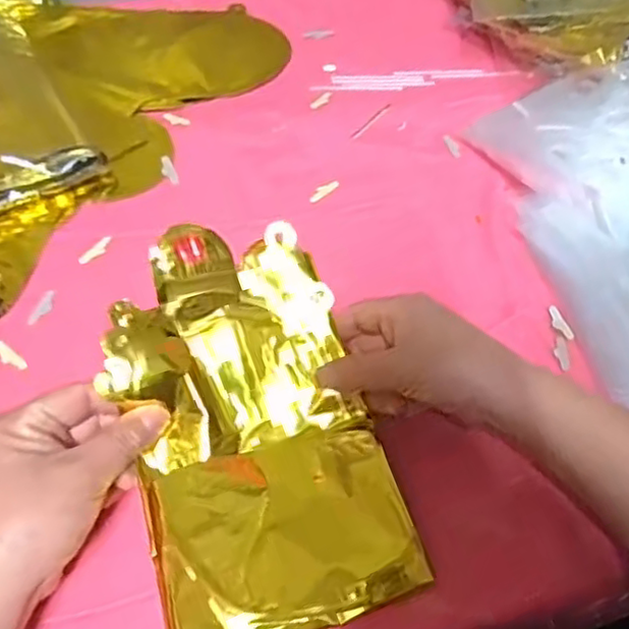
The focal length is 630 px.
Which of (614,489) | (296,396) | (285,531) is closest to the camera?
(614,489)

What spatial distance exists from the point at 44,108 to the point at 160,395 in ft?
0.989

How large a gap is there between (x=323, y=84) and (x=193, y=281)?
0.278m

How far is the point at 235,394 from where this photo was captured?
0.364 m

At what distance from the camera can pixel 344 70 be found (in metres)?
0.582

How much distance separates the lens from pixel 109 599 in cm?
41.8

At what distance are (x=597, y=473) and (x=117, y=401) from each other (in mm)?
251

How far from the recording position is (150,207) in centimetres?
50.8

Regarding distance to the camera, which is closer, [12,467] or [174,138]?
[12,467]

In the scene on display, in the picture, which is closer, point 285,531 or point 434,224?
point 285,531

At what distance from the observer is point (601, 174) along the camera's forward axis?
0.424 meters

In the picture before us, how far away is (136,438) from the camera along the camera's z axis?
1.120 ft

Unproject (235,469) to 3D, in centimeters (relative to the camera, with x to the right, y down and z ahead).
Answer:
(-3.9, 8.6, 35.0)

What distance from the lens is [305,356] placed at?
37.2 centimetres

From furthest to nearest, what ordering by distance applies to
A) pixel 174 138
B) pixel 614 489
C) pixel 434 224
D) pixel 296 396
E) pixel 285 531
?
pixel 174 138 → pixel 434 224 → pixel 296 396 → pixel 285 531 → pixel 614 489

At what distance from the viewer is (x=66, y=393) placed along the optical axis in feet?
1.126

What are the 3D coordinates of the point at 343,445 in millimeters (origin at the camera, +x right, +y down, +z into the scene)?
(19, 75, 354)

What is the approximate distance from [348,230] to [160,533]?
0.835ft

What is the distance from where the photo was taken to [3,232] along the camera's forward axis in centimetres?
50.9

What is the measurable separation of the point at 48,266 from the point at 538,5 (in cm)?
42.9

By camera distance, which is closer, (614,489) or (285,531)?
(614,489)

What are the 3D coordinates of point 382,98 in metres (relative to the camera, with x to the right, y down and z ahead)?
(0.064, -0.178, 0.556)

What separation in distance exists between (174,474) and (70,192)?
264 mm
